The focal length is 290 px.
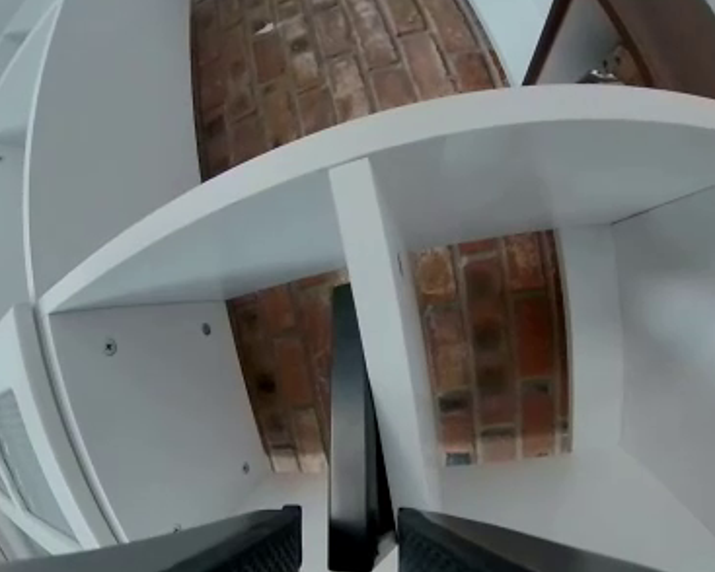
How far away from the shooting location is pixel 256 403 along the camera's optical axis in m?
0.46

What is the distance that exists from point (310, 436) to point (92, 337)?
0.35m

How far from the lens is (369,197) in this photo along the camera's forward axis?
104mm

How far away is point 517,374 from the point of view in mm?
371

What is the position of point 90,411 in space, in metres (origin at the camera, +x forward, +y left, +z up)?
(0.166, 0.212, -0.086)

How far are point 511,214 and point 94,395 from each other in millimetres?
358

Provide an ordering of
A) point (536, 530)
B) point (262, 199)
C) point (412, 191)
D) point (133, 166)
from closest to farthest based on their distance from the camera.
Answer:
point (262, 199) → point (412, 191) → point (536, 530) → point (133, 166)

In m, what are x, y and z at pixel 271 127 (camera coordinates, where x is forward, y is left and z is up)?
(0.464, 0.134, 0.263)

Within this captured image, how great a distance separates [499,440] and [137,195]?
0.57 meters

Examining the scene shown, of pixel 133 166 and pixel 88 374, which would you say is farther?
pixel 133 166

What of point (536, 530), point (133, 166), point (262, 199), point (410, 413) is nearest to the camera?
point (410, 413)

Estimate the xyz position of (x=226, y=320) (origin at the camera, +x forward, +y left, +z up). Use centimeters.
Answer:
(37.3, 17.4, -4.0)

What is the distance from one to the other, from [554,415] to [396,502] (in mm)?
382

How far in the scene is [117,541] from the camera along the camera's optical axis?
0.475 feet

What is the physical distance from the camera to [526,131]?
0.10m

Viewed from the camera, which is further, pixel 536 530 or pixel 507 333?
pixel 507 333

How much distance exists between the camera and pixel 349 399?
10.3 centimetres

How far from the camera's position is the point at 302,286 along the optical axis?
17.42 inches

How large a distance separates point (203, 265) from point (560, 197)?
243mm

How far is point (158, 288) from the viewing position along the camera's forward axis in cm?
21.2

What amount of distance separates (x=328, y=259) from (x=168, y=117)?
341 mm

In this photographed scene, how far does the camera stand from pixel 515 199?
0.588ft
